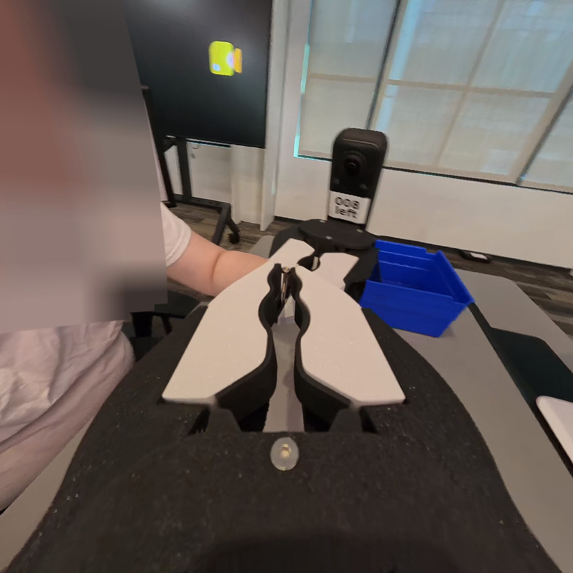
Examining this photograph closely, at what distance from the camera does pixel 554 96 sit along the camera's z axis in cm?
204.9

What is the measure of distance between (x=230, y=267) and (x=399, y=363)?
39.7cm

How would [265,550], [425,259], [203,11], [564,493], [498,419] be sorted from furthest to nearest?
[203,11] → [425,259] → [498,419] → [564,493] → [265,550]

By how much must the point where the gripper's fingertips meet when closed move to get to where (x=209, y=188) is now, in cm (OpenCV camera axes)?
(-98.0, -123.5, 291.1)

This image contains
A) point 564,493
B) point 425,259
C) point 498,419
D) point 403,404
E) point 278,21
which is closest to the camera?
point 403,404

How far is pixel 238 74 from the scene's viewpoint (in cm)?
134.9

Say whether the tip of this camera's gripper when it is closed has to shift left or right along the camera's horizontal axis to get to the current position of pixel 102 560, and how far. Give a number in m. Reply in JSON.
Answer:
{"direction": "left", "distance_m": 0.027}

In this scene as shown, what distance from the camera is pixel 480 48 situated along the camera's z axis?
2.013 m

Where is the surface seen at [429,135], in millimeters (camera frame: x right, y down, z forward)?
(1416, -1486, 2373)

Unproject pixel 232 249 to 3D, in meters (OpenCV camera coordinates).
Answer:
(-0.525, -0.358, 2.319)

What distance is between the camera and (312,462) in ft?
0.156

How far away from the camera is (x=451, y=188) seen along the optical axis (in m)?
2.493

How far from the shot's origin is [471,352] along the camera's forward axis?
1.459 feet

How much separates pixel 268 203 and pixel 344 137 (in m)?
2.695

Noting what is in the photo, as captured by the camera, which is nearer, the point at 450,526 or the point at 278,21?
the point at 450,526

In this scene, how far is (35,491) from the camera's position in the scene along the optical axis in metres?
0.237

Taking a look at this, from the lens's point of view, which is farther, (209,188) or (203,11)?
(209,188)

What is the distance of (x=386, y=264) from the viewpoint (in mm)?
611

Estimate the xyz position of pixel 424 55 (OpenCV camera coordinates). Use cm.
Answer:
(121.1, -202.7, 210.5)

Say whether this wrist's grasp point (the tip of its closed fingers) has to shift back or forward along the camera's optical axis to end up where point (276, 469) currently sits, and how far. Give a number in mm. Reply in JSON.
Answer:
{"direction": "back", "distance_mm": 96}

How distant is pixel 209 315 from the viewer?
8.9 centimetres

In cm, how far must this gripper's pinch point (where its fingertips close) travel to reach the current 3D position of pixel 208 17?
181.5

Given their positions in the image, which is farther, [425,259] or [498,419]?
[425,259]

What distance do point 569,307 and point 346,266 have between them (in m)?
2.992

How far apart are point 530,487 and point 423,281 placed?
0.414 metres

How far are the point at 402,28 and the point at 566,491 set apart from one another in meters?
3.096

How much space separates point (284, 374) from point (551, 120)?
10.936 ft
